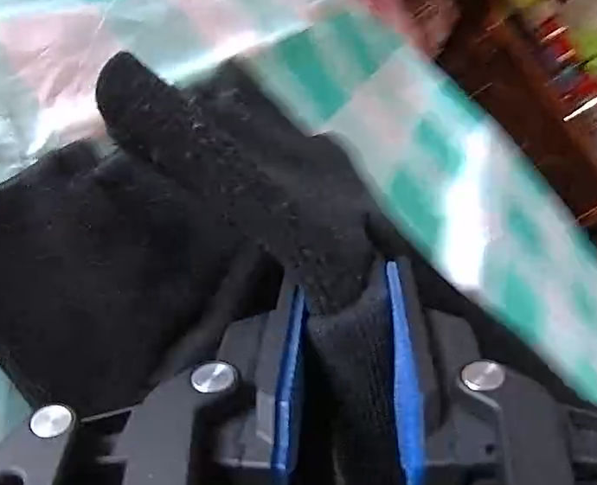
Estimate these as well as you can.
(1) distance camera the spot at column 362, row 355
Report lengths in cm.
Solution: Its depth is about 9.6 centimetres.
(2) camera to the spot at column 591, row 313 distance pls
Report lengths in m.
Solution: It's about 0.479 metres away.
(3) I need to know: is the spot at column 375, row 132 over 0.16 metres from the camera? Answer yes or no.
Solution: yes
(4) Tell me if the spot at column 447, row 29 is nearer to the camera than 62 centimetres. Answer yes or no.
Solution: no
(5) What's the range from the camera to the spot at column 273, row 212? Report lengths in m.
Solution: That's 0.106 metres.
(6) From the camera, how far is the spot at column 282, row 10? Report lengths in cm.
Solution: That's 34.2 centimetres.
